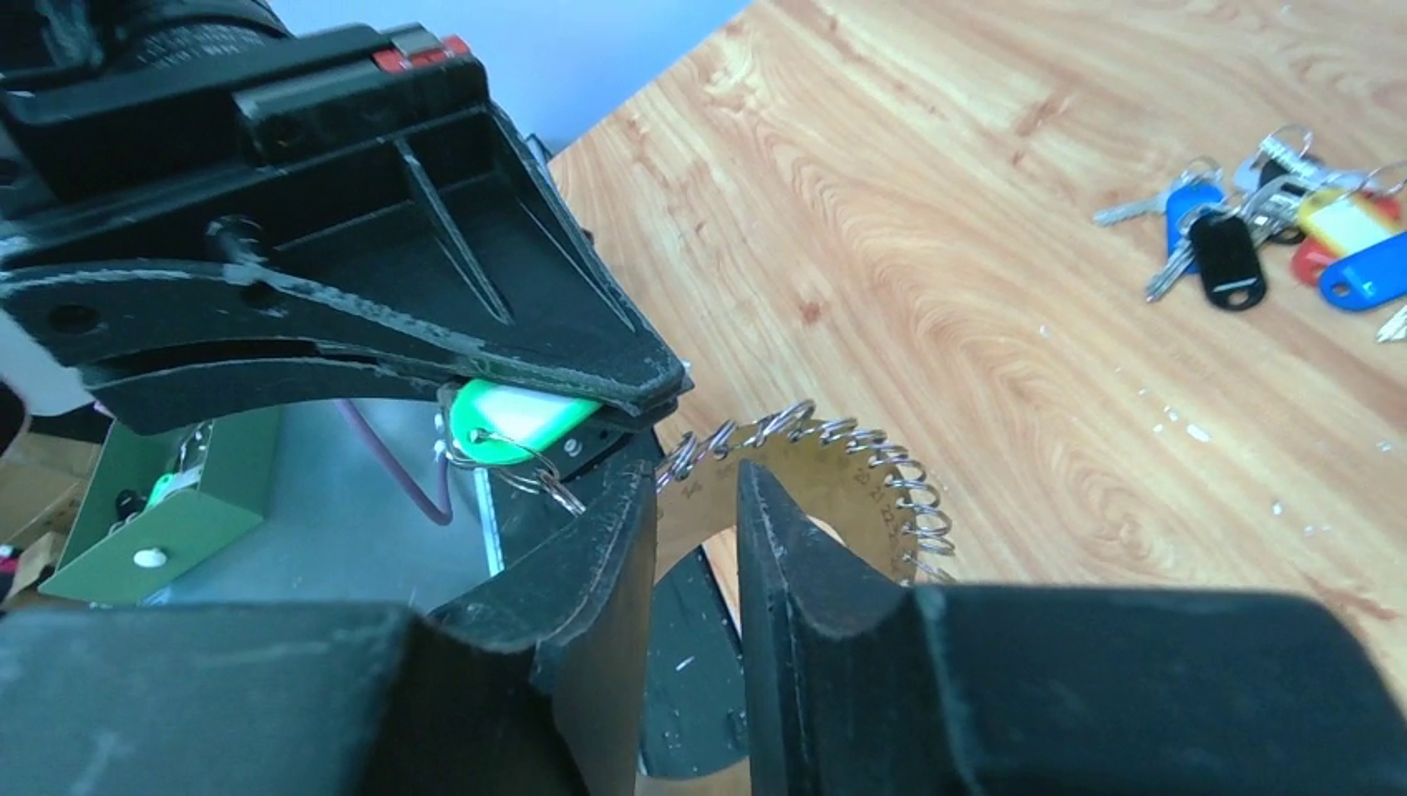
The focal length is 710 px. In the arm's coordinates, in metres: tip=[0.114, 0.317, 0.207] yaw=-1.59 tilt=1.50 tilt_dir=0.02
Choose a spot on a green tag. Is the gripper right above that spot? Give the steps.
Green tag: at (515, 413)
Spot straight below the gripper: (914, 681)
Offset right in the picture ≈ -0.022 m
Offset up in the picture ≈ 0.009 m
Picture right, in the arm's axes = (cos(yaw), sin(yaw)) = (cos(-1.59), sin(-1.59)) = (-0.019, -1.000)
Picture up, in the arm's axes = (-sin(yaw), cos(yaw)) = (1.000, -0.019)
Move = offset right × picture right + offset up × picture up = -0.022 × (-0.019, -1.000) + 0.009 × (1.000, -0.019) = (0.009, 0.022) m
Target = tip + move = (0.114, 0.317) + (0.009, 0.022) = (0.123, 0.339) m
Length of the move = √(0.009² + 0.022²) = 0.024 m
Lined up (within 0.02 m)? 0.024 ≥ 0.02, so no
